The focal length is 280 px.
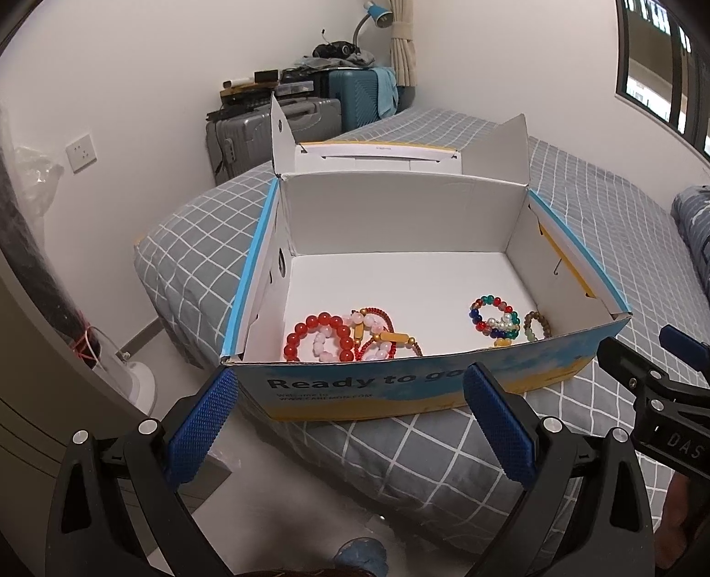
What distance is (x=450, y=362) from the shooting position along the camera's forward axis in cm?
15.7

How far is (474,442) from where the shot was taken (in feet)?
0.690

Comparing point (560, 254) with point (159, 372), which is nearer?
point (560, 254)

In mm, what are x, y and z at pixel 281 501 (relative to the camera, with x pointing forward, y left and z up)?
(583, 196, -576)

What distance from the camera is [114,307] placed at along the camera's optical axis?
0.718 metres

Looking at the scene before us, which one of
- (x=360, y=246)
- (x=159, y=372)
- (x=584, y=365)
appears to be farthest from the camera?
(x=159, y=372)

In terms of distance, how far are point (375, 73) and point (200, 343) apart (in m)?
1.182

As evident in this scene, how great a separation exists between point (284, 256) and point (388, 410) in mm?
212

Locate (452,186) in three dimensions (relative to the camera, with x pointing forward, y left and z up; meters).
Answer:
(0.319, -0.121, 0.127)

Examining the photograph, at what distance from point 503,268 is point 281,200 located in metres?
0.318

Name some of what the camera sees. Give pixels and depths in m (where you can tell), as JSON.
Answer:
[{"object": "red bead bracelet", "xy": [320, 340]}, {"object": "box lid", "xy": [377, 150], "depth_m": 0.509}, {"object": "multicoloured bead bracelet", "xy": [494, 314]}, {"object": "blue desk lamp", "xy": [375, 17]}, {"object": "small brown bead bracelet", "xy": [537, 324]}]

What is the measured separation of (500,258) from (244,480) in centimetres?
82.4

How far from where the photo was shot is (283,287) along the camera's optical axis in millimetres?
308

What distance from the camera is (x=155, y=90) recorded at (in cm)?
53.1

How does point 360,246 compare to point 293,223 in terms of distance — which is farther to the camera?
point 360,246

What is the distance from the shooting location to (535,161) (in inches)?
31.85

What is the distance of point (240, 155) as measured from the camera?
0.714m

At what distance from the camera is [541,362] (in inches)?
7.31
